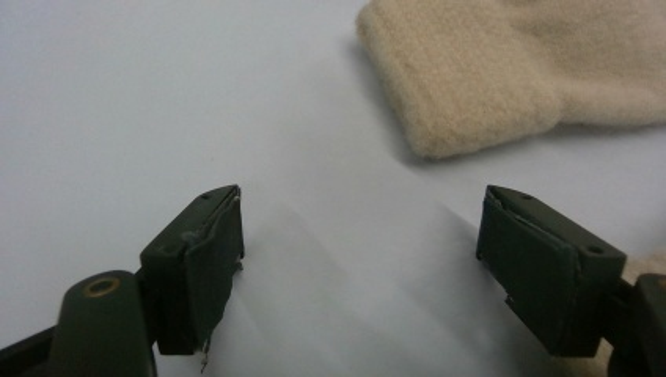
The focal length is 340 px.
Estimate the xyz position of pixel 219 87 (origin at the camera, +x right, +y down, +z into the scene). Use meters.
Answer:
(-0.047, -0.041, 0.140)

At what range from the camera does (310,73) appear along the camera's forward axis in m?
0.144

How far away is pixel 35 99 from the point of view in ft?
0.450

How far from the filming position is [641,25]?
123 millimetres

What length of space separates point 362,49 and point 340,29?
0.017m

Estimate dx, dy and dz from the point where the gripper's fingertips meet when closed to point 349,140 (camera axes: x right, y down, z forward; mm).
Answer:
(-3, -24, 14)

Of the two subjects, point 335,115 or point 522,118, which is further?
point 335,115

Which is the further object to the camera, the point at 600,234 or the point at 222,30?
the point at 222,30

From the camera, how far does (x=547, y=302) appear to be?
67mm

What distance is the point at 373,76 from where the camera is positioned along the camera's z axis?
14.2cm

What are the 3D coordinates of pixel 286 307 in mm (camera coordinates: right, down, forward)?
(-13, 34, 98)

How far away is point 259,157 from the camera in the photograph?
0.405 ft

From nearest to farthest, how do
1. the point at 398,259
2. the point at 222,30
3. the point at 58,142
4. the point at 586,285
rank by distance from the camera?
the point at 586,285
the point at 398,259
the point at 58,142
the point at 222,30

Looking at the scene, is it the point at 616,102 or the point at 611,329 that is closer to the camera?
the point at 611,329

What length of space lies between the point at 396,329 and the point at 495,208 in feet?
0.140

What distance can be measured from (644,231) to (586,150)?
3.2cm

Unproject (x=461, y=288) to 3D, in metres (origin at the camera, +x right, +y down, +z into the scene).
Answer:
(0.038, 0.030, 0.100)

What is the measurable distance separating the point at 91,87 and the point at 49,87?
0.68 inches

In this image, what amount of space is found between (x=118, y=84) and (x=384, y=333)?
141 mm

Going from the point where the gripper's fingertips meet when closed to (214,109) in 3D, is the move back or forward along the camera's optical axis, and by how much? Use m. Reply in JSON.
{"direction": "forward", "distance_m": 0.022}

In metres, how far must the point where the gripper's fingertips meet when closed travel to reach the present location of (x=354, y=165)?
0.017

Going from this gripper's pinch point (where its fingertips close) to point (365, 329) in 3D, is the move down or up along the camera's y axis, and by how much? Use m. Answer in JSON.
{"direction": "down", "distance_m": 0.033}

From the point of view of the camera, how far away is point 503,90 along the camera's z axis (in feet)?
0.375

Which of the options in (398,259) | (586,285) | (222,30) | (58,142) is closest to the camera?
(586,285)

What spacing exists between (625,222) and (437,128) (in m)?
0.069

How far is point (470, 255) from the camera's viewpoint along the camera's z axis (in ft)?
0.346

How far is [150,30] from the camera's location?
0.523ft
